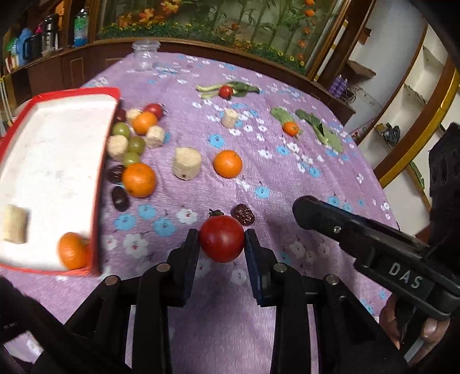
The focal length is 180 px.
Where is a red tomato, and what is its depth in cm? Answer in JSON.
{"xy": [221, 236], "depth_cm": 10.8}
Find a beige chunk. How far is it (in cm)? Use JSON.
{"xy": [187, 158], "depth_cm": 19.2}
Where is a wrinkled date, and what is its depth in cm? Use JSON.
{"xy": [120, 199], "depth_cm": 15.5}
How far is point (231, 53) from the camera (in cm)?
100.3
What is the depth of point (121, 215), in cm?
15.9
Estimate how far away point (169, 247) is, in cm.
15.7
